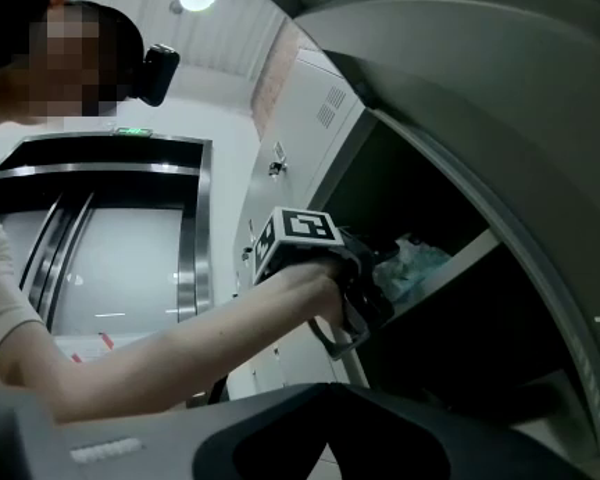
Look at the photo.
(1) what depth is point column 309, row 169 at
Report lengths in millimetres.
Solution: About 383 millimetres.
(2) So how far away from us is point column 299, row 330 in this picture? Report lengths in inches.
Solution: It's 14.3 inches away.
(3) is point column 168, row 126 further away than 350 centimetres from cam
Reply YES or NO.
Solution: NO
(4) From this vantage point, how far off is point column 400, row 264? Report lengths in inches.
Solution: Around 11.1 inches.
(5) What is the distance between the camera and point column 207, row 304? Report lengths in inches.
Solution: Around 33.2 inches.
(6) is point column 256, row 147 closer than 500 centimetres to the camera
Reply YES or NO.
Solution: YES
